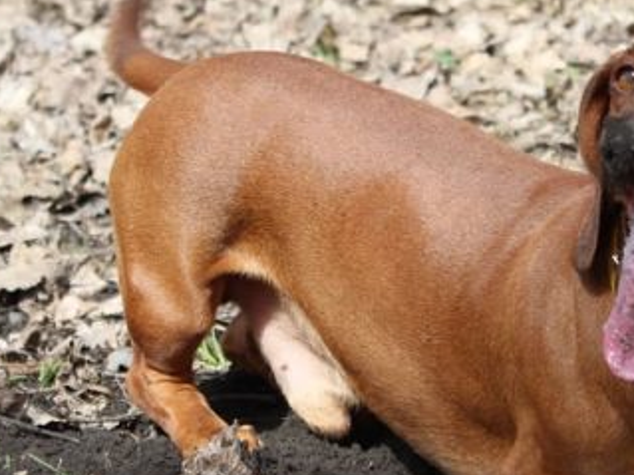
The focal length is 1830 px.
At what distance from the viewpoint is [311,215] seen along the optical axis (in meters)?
4.36

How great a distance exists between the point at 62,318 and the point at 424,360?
1474 millimetres

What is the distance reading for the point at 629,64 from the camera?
11.1ft

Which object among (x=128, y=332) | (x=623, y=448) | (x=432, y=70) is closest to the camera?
(x=623, y=448)

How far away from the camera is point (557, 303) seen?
3.68 m

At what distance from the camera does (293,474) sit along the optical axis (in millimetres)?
4172

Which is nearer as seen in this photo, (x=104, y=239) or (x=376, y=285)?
(x=376, y=285)

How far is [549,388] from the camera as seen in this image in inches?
145

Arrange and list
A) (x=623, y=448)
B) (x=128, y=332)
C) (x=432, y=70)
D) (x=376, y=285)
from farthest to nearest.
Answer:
1. (x=432, y=70)
2. (x=128, y=332)
3. (x=376, y=285)
4. (x=623, y=448)

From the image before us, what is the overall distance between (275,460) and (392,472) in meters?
0.33

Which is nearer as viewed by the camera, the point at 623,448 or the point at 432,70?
the point at 623,448

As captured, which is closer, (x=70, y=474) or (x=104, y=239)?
(x=70, y=474)

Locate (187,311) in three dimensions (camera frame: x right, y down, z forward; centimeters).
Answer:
(-32, 18, 458)

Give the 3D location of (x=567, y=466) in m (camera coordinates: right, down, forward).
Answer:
(0.51, 0.46, 3.69)

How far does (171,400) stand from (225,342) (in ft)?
1.37

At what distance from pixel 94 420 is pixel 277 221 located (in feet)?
2.46

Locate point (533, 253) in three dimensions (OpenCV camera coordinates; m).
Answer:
(0.46, 0.03, 3.84)

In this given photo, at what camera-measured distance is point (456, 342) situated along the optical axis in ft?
13.4

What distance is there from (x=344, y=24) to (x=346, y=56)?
0.29 metres

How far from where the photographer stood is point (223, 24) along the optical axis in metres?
7.25

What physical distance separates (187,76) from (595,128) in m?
1.43

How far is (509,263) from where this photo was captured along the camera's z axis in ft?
12.9

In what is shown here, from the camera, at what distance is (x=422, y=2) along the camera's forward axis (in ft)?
23.1
